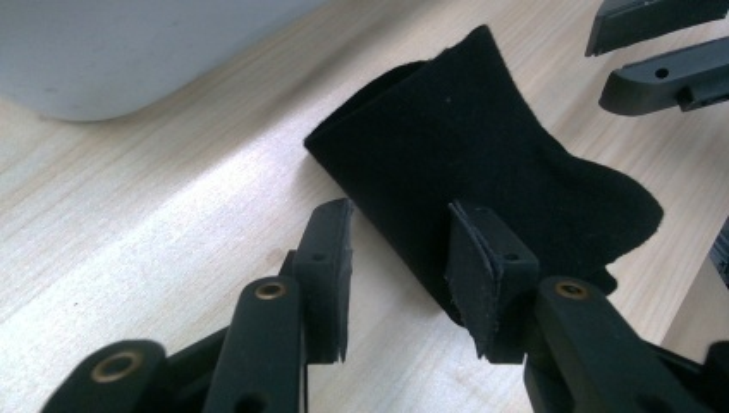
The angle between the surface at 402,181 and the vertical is 30 degrees.
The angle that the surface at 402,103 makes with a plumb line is 55 degrees.
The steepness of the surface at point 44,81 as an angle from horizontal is 86 degrees.
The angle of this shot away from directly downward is 20 degrees.
